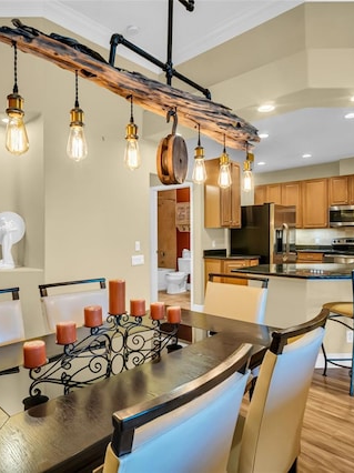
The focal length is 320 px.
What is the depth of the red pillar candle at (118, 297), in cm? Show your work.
Edges: (116, 279), (117, 315)
Actual span: about 16.7 cm
Span in the image = sqrt((117 - 116)^2 + (315 - 279)^2) = 36 px
Depth = focal length * actual span / span in the image = 320 * 16.7 / 36 = 148.4 cm
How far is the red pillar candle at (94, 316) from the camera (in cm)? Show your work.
Edges: (93, 305), (93, 328)
Actual span: about 10.1 cm
Span in the image = 328 - 305 = 23 px
Depth = focal length * actual span / span in the image = 320 * 10.1 / 23 = 140.5 cm
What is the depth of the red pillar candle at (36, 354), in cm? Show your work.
Edges: (35, 339), (35, 369)
Actual span: about 10.0 cm
Span in the image = 369 - 339 = 30 px
Depth = focal length * actual span / span in the image = 320 * 10.0 / 30 = 106.7 cm
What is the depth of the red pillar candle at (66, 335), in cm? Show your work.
Edges: (66, 322), (66, 345)
Actual span: about 9.2 cm
Span in the image = 345 - 322 = 23 px
Depth = focal length * actual span / span in the image = 320 * 9.2 / 23 = 128.0 cm
